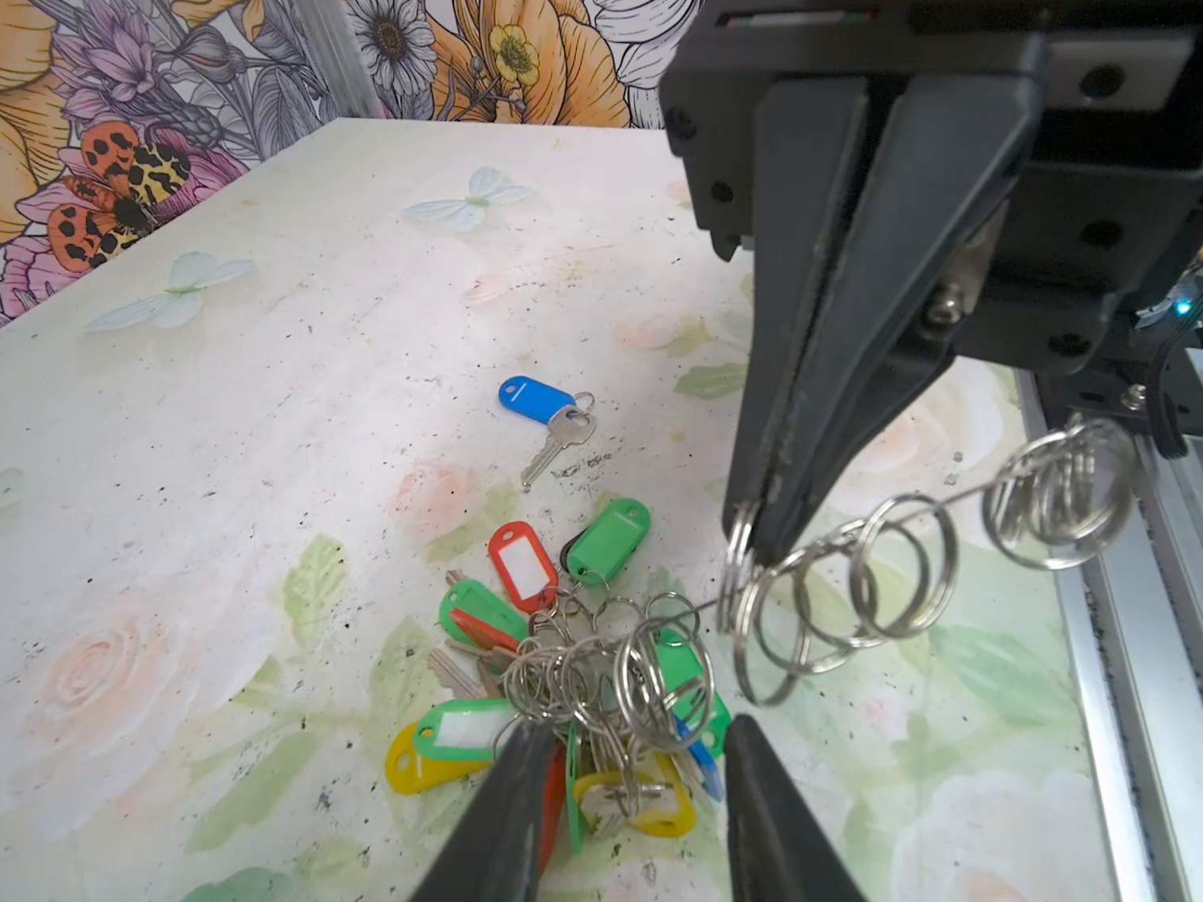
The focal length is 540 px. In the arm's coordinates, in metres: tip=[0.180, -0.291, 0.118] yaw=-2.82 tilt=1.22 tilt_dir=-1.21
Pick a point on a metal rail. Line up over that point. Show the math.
Metal rail: at (1183, 647)
Going straight down, the gripper lands at: (666, 859)
Gap right in the picture ~ 0.198 m
Gap up in the picture ~ 0.057 m
Picture right, in the arm's axes = (cos(yaw), sin(yaw)) = (cos(-2.82), sin(-2.82)) = (-0.949, -0.316)
Picture up, in the arm's axes = (-sin(yaw), cos(yaw)) = (0.316, -0.949)
Move = gap right * picture right + gap up * picture up = 0.198 * (-0.949, -0.316) + 0.057 * (0.316, -0.949) = (-0.170, -0.117) m
Target = tip + move = (0.180, -0.291) + (-0.170, -0.117) = (0.010, -0.408) m
Length of the move = sqrt((-0.170)**2 + (-0.117)**2) = 0.206 m
Lined up to begin with (within 0.02 m)? 0.206 >= 0.02, so no
